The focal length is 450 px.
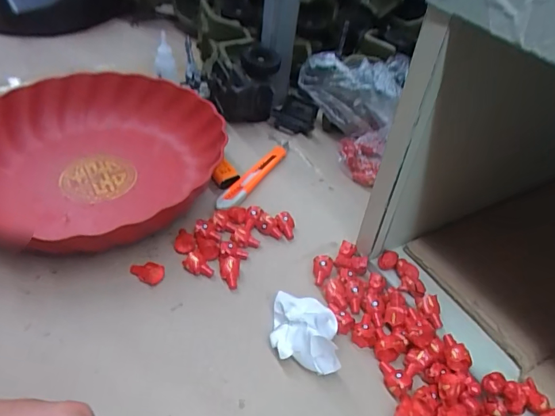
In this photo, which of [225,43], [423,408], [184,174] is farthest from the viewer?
[225,43]

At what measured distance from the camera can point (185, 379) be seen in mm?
307

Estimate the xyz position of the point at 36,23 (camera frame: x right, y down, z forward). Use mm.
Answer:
(-336, -258, 627)

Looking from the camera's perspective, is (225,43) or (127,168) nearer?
(127,168)

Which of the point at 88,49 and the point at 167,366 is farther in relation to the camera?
the point at 88,49

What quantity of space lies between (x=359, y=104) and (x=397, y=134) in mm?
189

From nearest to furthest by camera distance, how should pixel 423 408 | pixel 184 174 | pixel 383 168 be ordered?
pixel 423 408, pixel 383 168, pixel 184 174

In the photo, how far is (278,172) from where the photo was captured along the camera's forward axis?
487mm

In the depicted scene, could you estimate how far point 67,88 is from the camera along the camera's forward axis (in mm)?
474

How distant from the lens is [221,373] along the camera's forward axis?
0.31 meters

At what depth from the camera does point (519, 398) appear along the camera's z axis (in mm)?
293

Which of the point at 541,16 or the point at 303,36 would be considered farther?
the point at 303,36

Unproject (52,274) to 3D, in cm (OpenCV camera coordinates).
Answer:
(-18.0, 5.3, 35.8)

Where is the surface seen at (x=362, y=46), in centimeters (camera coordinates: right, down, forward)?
(10.9, -20.8, 57.9)

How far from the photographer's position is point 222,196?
1.423 ft

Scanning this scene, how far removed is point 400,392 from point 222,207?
22.1 cm

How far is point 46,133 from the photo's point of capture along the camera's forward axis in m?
0.49

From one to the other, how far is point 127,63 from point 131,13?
0.338 ft

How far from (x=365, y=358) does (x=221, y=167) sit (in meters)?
0.23

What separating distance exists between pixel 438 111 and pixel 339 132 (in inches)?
9.11

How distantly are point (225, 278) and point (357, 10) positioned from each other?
46.0cm

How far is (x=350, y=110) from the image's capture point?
0.50 meters

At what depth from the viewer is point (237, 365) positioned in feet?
1.05
